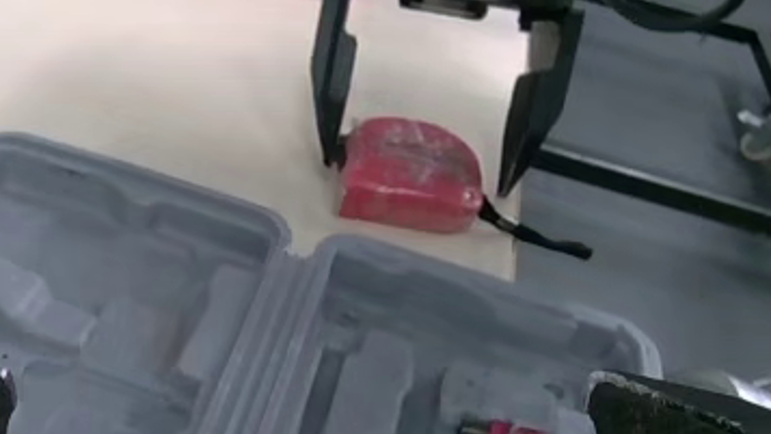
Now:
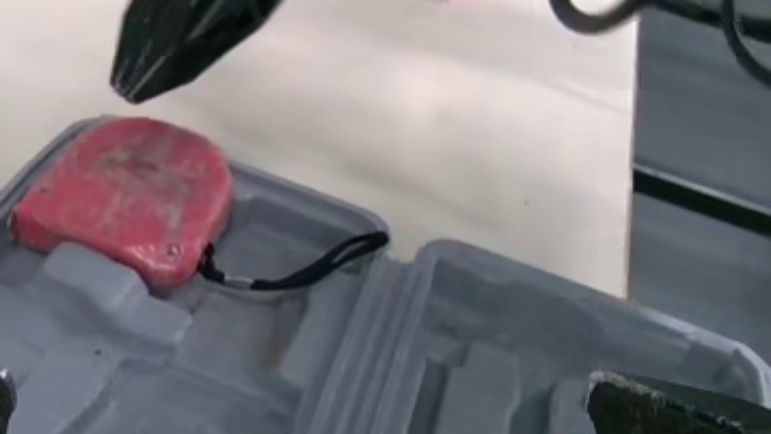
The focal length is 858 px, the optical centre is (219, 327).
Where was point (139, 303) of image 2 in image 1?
[44, 307]
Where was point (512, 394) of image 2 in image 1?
[403, 377]
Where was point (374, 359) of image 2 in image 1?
[270, 350]
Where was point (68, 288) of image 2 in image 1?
out of view
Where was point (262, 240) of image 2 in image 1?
[166, 242]
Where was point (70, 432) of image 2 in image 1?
out of view
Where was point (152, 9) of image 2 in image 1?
moved
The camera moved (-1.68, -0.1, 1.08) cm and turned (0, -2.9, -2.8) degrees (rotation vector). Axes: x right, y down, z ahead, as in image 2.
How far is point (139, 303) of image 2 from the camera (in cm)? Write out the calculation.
Match in image 1: (44, 307)
Lens distortion: small
Corrected for the turn = (44, 307) rotated by (0, 2.9, 2.8) degrees = (90, 300)
Disparity in x = 90 - 139 = -49 px
Pixels from centre = 90 - 219 = -129 px
Depth = (focal length * move right - pixels from centre * move ahead) / disparity = (858 * (-1.68) - (-129) * 1.08) / (-49) = (-1441.44 - (-139.32)) / (-49) = -1302.12 / (-49) = 26.6 cm
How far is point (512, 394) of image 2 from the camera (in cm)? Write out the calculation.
Match in image 1: (403, 377)
Lens distortion: small
Corrected for the turn = (403, 377) rotated by (0, 2.9, 2.8) degrees = (446, 388)
Disparity in x = 446 - 512 = -66 px
Pixels from centre = 446 - 219 = 227 px
Depth = (focal length * move right - pixels from centre * move ahead) / disparity = (858 * (-1.68) - 227 * 1.08) / (-66) = (-1441.44 - 245.16) / (-66) = -1686.6 / (-66) = 25.6 cm
